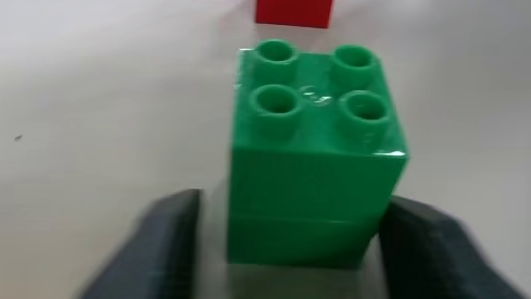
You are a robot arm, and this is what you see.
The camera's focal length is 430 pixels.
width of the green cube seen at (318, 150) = 3 cm.
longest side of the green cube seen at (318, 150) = 5 cm.
